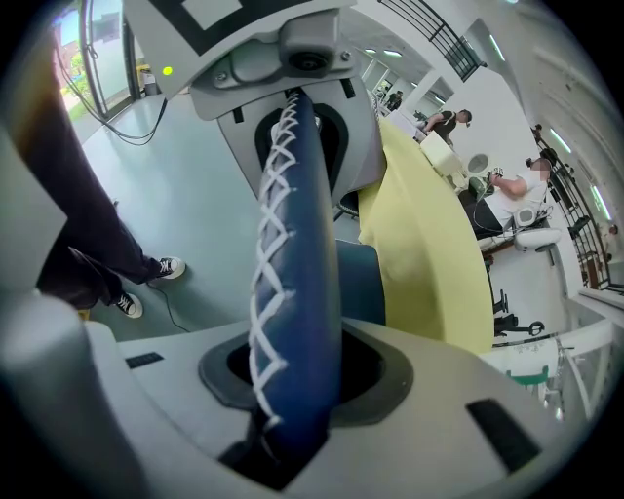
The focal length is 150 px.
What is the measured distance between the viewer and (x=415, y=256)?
23.6 cm

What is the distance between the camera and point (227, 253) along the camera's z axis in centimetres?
75.3

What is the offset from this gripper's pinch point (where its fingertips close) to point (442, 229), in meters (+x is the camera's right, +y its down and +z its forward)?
(0.329, -0.087, 0.181)

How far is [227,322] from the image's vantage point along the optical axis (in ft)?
2.07

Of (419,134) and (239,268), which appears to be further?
(419,134)

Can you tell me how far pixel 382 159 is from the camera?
38.1 cm

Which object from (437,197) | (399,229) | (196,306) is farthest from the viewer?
(196,306)

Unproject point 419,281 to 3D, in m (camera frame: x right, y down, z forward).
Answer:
(0.195, 0.067, 0.223)

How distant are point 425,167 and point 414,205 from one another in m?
0.39

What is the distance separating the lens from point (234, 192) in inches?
36.89

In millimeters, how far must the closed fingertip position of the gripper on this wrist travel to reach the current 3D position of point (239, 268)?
754

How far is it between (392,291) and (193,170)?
4.533ft

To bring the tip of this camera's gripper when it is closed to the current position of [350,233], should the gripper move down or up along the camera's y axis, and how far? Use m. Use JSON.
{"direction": "up", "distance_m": 0.138}

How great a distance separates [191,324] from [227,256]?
0.40 m

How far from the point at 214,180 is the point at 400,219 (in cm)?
115.9

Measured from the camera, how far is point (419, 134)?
1139 millimetres

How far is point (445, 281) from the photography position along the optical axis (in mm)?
212

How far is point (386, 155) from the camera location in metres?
0.35

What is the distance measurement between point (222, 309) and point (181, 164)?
1.14 meters

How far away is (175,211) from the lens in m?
0.71

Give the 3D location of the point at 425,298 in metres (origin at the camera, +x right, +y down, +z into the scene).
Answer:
(0.199, 0.096, 0.207)

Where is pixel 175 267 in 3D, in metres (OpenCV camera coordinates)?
(-0.696, 0.124, 0.593)

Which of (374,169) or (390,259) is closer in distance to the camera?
(390,259)

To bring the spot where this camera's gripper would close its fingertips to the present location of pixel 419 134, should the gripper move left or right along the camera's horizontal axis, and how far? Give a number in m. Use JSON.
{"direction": "right", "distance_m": 1.191}

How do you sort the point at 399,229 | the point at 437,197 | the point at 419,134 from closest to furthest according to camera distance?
the point at 399,229 < the point at 437,197 < the point at 419,134

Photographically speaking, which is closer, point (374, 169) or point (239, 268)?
point (374, 169)

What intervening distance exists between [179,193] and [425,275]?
1.27m
